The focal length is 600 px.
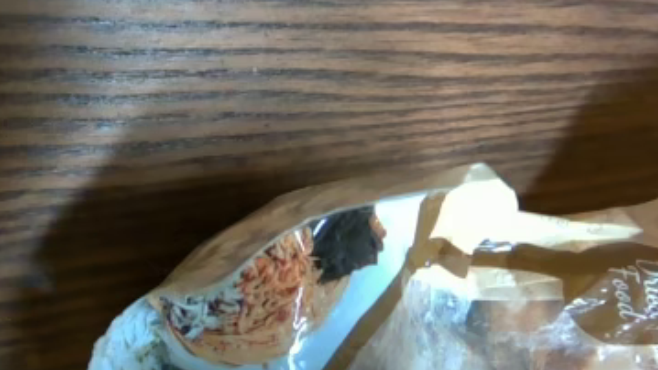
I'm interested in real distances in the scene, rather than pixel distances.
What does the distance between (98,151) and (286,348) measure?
0.045 metres

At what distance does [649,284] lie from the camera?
4.86 inches

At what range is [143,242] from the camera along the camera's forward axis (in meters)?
0.102

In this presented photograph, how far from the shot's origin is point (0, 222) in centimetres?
8.9

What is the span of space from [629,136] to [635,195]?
17mm

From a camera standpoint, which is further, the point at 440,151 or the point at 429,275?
the point at 440,151

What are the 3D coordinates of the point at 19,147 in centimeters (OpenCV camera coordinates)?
(-4.9, -0.6, 8.7)

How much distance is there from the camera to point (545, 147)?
146mm

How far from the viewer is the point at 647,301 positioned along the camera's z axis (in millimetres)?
123

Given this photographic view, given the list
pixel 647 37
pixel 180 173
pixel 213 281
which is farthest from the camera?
pixel 647 37

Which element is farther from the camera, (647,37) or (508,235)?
(647,37)

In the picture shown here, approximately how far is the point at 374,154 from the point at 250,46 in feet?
0.113

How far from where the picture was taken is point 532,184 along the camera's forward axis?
14.7 centimetres

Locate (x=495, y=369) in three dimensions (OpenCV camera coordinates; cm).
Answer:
(3.0, 3.4, 11.5)

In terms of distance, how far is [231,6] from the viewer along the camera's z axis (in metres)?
0.099

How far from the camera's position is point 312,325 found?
0.083m

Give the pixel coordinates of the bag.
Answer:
(416, 334)

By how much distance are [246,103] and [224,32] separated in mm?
13
